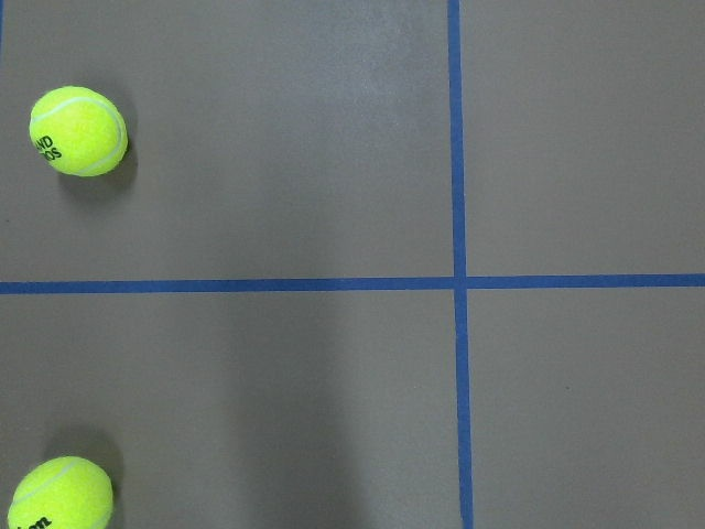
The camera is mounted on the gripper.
Looking through the camera, the point at (4, 389) is about 42.1 cm away.
The picture puts the point at (573, 82) at a depth of 41.9 cm.
The picture puts the point at (342, 17) at a depth of 43.2 cm.
